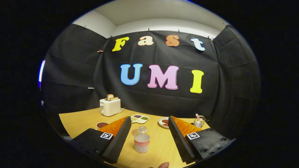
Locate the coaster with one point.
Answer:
(134, 132)

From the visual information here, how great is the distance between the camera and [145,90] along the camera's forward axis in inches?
35.91

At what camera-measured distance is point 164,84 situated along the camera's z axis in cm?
86.5

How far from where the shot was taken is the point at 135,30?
1.015 meters

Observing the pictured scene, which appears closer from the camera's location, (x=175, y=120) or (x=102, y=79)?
(x=175, y=120)

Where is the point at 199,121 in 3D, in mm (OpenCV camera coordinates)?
(358, 294, 437)

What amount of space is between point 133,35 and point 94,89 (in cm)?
131.9

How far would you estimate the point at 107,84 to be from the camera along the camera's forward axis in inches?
41.69

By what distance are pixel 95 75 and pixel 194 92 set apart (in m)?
1.581

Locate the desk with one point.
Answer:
(77, 119)

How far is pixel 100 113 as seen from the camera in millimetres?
606

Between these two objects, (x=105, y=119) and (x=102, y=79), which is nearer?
(x=105, y=119)

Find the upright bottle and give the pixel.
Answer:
(142, 143)

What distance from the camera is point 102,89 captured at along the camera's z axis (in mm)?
1090

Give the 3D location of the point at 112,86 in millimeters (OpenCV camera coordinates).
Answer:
(-587, -18, 1034)

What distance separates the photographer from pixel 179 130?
3.24 inches

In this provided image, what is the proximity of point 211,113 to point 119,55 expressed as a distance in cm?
163.0

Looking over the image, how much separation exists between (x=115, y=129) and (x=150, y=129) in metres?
0.404

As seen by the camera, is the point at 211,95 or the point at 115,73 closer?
the point at 211,95

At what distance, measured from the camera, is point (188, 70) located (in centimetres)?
81.0
